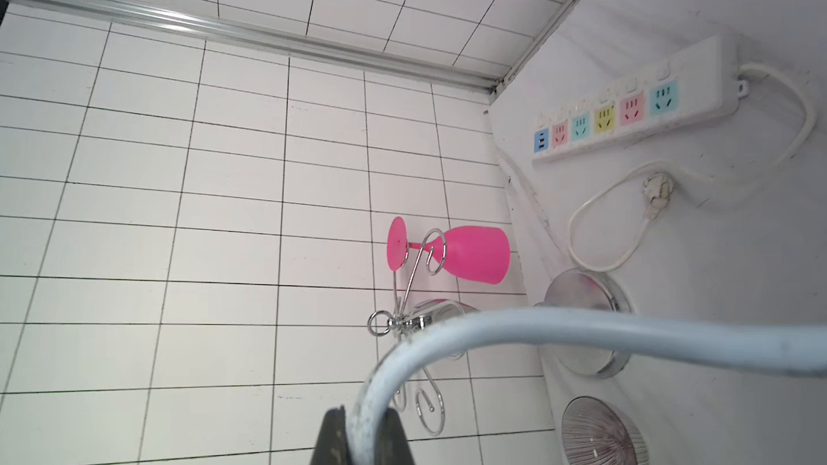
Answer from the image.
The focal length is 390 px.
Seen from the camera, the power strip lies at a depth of 440 millimeters.
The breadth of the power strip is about 80 millimeters.
